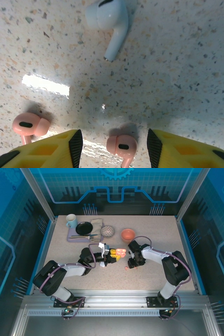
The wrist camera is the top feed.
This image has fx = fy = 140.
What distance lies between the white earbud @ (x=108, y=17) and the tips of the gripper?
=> 0.072 metres.
